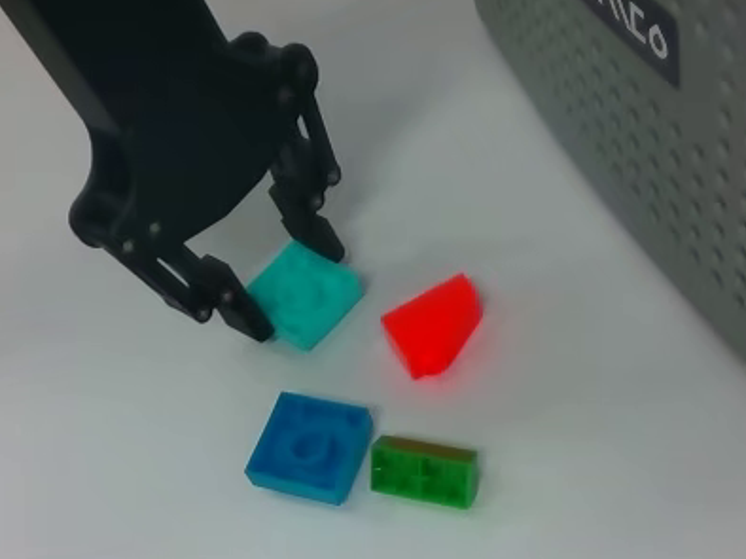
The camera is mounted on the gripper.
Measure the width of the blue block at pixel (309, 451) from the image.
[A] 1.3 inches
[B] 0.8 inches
[A]
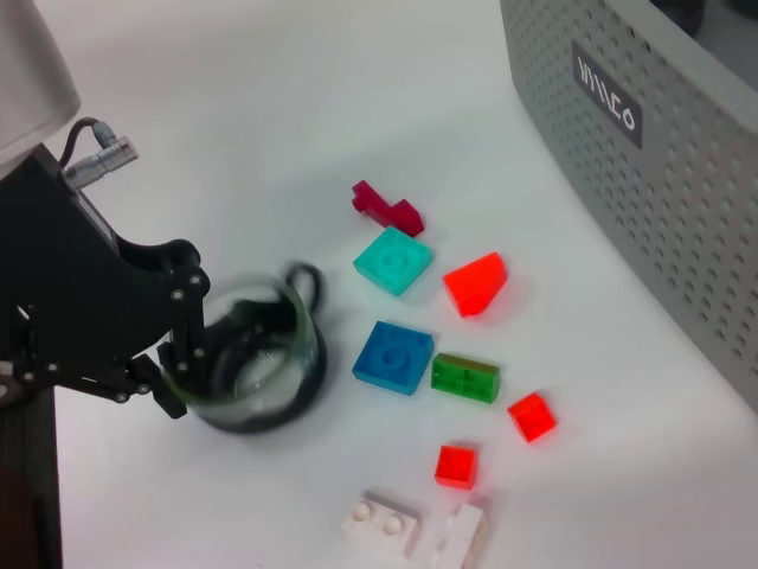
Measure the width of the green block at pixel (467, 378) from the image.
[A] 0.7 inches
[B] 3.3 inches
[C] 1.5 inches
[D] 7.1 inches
[A]
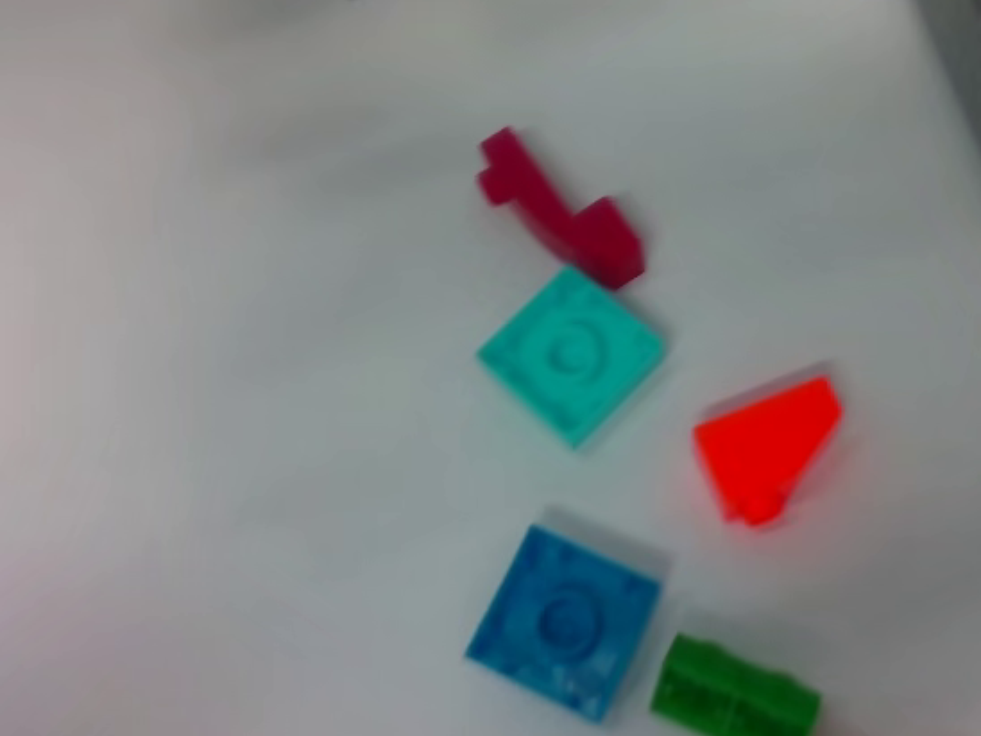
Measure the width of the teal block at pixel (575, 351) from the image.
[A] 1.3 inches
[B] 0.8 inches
[A]
